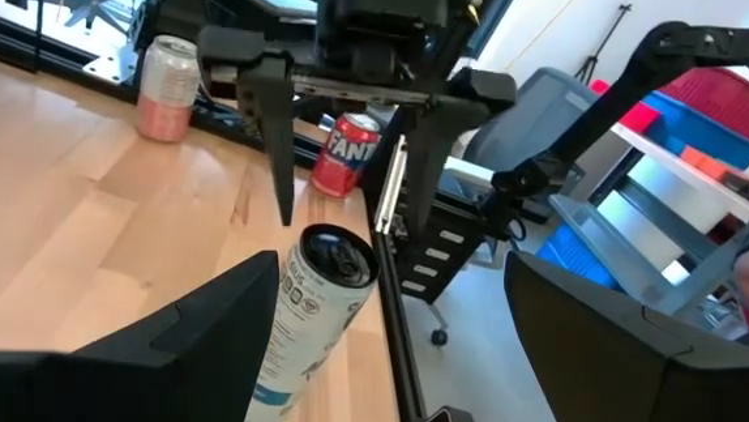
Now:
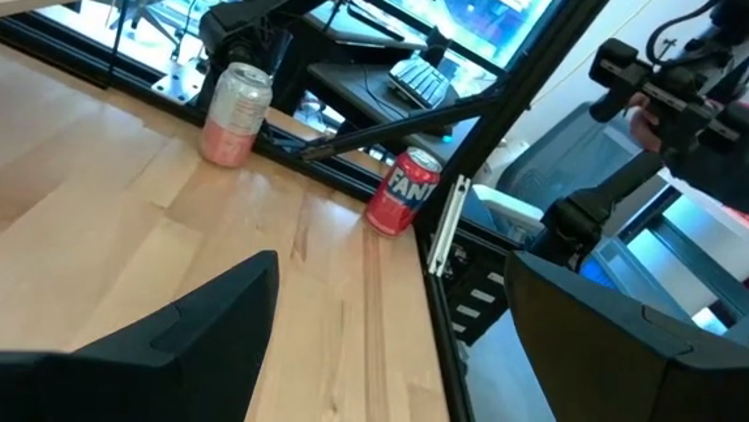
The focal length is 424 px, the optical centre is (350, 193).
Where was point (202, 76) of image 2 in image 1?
[137, 55]
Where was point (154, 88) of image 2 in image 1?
[86, 69]
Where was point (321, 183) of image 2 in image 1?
[266, 154]
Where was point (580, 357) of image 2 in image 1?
on the gripper
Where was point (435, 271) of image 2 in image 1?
[382, 229]
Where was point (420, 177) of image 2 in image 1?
[358, 136]
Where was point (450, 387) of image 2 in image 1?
[392, 331]
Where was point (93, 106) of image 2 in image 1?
[21, 90]
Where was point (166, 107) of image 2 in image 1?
[101, 88]
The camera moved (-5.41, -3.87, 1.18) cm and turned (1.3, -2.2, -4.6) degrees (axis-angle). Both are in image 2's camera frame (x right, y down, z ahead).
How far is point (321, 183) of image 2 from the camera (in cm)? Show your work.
In image 1: (266, 154)
Lens distortion: small
Without the rotation = (266, 154) rotated by (-1.3, 2.2, 4.6) degrees = (286, 158)
Shift in x = 286 - 321 = -35 px
Pixels from centre = 286 - 350 = -64 px
Depth = (focal length * move right - pixels from centre * move ahead) / shift = (424 * (-5.41) - (-64) * 1.18) / (-35) = (-2293.84 - (-75.52)) / (-35) = -2218.32 / (-35) = 63.4 cm
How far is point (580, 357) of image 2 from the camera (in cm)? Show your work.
In image 1: it moves with the camera, so can't triangulate
Estimated depth: about 7.6 cm
